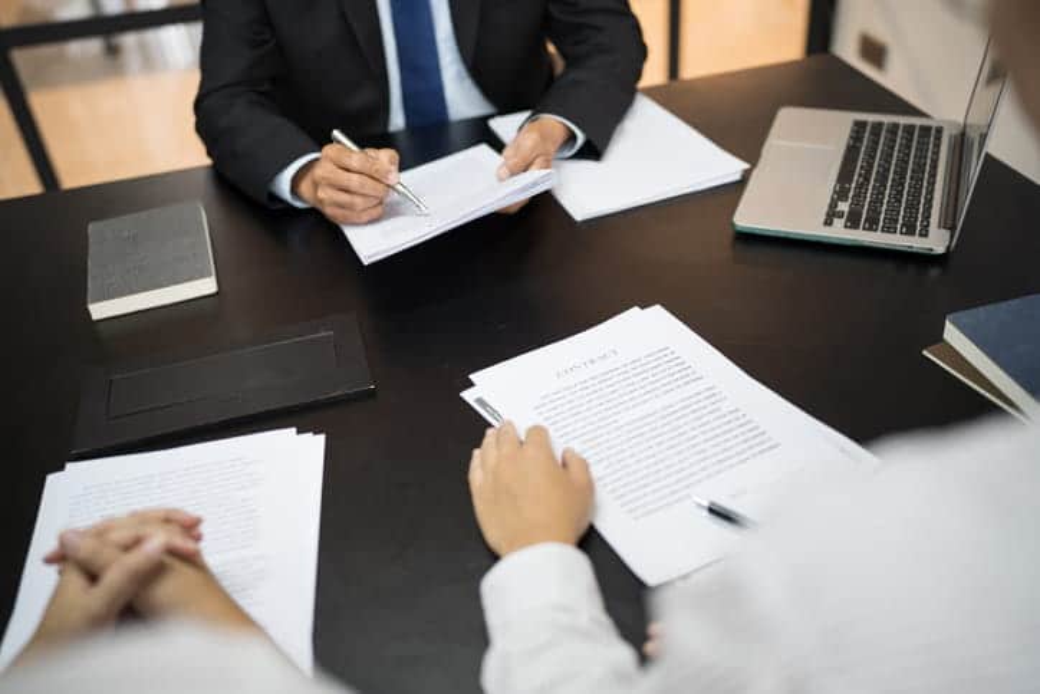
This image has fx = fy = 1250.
Q1. How long is it, the papers in front of client at (661, 433) in cm?
A1. 31.8cm

Q2. Measure the width of the closed book at (148, 260) from the image. [cm]
A2. 12.7cm

Q3. At what distance from the camera does the open laptop at (871, 173) appear in cm?
A3. 125.9cm

Q4. Teleop here, how wide is the papers in front of client at (661, 433) so I can set the jaws in cm?
A4. 17.8cm

Q5. What depth does the camera see the white shirt cuff at (539, 586) at in cm?
A5. 86.9cm

Q6. Which lies at the greater depth: the laptop keyboard at (887, 178) or the black folder at (221, 384)?
A6. the laptop keyboard

